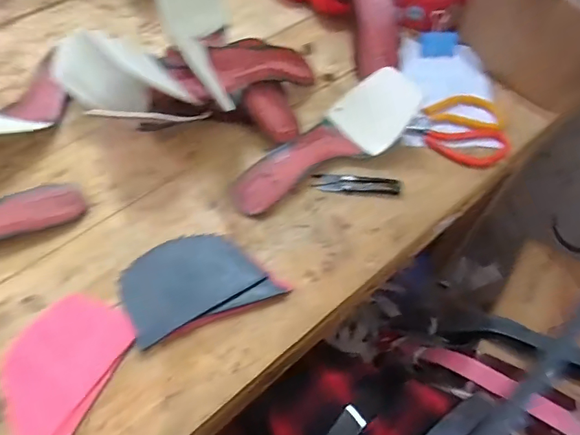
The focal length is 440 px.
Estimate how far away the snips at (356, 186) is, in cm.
52.7
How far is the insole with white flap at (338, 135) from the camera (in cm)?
51.3
